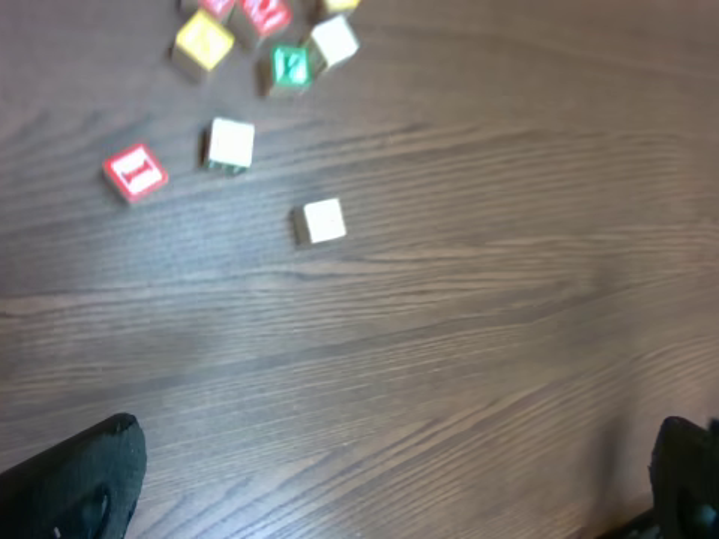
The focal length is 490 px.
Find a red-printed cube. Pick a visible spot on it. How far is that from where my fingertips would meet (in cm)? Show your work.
Where the fingertips would meet: pixel (386, 442), depth ~ 9.5 cm
Red-printed cube: pixel (135, 171), depth ~ 31.9 cm
Forward = object depth - fingertip depth = 31.9 - 9.5 = 22.4 cm
Right of the fingertips ~ -16.8 cm
Down from the fingertips ~ -9.9 cm
Straight-line distance = sqrt(forward**2 + right**2 + down**2) = sqrt(22.4**2 + (-16.8)**2 + (-9.9)**2) = 29.7 cm
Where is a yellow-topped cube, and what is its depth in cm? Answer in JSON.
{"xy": [204, 39], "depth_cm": 34.0}
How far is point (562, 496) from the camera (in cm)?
55.6
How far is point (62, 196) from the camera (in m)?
0.33
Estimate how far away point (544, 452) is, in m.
0.54
